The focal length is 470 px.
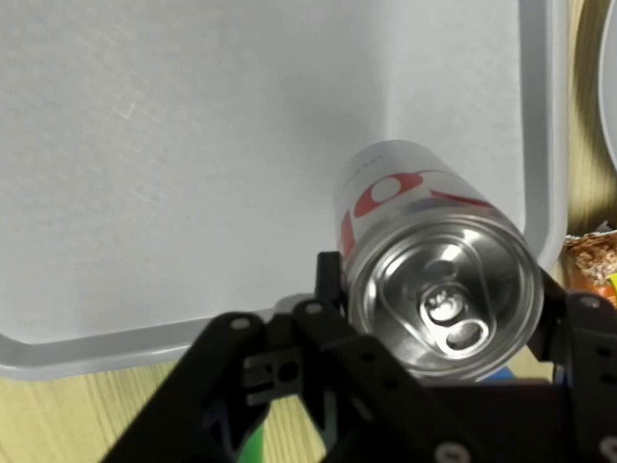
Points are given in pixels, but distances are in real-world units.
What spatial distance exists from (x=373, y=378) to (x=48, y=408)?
0.371 metres

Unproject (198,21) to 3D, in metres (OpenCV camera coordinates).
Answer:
(-0.060, -0.115, 0.259)

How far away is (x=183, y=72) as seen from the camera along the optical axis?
0.883 feet

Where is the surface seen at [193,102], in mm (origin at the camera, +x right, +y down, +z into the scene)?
(-66, -75, 275)

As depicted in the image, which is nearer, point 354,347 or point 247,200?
point 354,347

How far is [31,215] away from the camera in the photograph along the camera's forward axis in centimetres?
30.7

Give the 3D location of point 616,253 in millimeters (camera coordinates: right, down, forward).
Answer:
(189, 14, 277)

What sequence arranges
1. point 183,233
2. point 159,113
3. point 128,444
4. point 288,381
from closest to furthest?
point 128,444 < point 288,381 < point 159,113 < point 183,233

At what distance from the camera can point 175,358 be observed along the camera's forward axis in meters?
0.328

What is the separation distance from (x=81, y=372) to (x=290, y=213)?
18.4 cm

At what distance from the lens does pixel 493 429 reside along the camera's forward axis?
0.081 metres

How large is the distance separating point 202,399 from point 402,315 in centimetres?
6.9

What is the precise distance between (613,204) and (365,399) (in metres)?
0.283

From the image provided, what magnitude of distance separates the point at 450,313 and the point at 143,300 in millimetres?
246

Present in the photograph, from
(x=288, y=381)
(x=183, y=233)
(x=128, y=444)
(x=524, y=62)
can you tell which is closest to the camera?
(x=128, y=444)

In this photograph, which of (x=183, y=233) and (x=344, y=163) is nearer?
(x=344, y=163)

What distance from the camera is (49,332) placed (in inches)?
13.42

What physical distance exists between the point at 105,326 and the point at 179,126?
15.5 centimetres

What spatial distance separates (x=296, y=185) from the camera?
29.1 centimetres

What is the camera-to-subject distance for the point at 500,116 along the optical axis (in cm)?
27.0

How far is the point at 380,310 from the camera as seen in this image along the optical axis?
14.0 centimetres

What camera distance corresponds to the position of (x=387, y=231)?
137 millimetres

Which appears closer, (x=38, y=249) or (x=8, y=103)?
(x=8, y=103)
